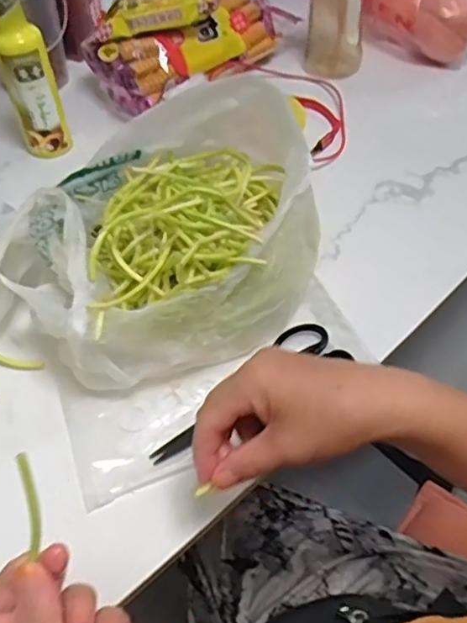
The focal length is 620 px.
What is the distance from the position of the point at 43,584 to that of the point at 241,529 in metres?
0.372

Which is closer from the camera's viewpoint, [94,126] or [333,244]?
[333,244]

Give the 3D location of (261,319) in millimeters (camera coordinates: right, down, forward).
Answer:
(23, 6, 506)

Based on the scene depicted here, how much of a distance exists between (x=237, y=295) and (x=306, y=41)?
1.619 feet

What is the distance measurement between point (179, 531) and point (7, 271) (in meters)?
0.282

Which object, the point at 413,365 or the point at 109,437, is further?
the point at 413,365

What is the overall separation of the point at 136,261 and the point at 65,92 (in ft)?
1.455

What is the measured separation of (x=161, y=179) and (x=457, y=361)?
0.603 m

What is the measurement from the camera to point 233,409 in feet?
1.177

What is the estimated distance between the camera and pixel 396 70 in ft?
2.798

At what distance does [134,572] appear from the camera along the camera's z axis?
42.5 cm

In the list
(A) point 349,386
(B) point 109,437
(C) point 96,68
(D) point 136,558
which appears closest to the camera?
(A) point 349,386

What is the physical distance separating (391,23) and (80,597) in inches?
30.46

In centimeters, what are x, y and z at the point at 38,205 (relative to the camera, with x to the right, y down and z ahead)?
(-16.0, -8.7, 51.2)

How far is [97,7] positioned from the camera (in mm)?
818

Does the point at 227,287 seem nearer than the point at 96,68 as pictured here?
Yes

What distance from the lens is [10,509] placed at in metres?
0.455

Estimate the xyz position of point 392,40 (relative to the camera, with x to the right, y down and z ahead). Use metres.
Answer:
(0.217, -0.368, 0.837)

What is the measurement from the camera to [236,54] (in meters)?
0.808

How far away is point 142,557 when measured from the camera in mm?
431

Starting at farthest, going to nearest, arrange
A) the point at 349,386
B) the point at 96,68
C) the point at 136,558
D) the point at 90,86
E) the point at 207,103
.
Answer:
1. the point at 90,86
2. the point at 96,68
3. the point at 207,103
4. the point at 136,558
5. the point at 349,386

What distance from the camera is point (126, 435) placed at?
0.483 metres

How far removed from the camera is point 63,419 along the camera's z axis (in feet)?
1.621
